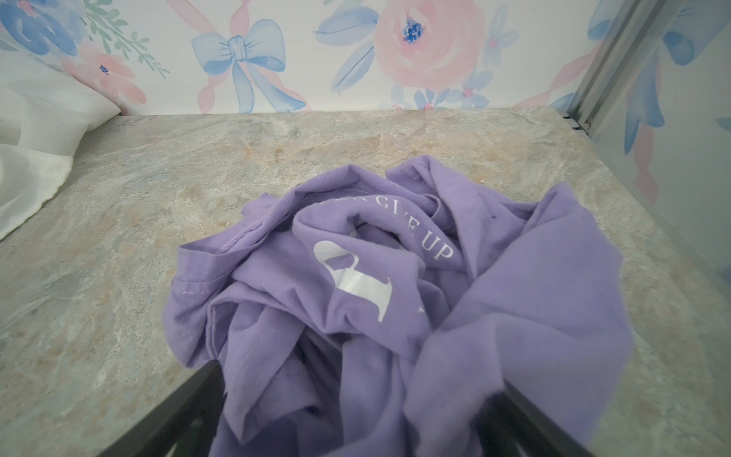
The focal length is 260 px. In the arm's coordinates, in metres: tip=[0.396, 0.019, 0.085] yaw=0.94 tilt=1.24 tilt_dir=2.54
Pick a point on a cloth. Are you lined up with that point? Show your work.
Cloth: at (379, 296)
Where the gripper would land, going straight down: (344, 384)
Offset right in the image ≈ 0.016 m
Offset up in the image ≈ 0.030 m
Image right, in the arm's axes = (cos(yaw), sin(yaw)) = (cos(0.94), sin(0.94)) = (0.590, 0.808)
Image up, in the arm's axes = (-sin(yaw), cos(yaw)) = (-0.808, 0.590)
Move = offset right * image right + offset up * image up = 0.016 * (0.590, 0.808) + 0.030 * (-0.808, 0.590) = (-0.015, 0.031) m
Target = tip + move = (0.396, 0.019) + (-0.015, 0.031) = (0.381, 0.050) m
Distance to move = sqrt((-0.015)^2 + 0.031^2) = 0.034 m
Lined up (within 0.02 m)? 0.034 >= 0.02, so no
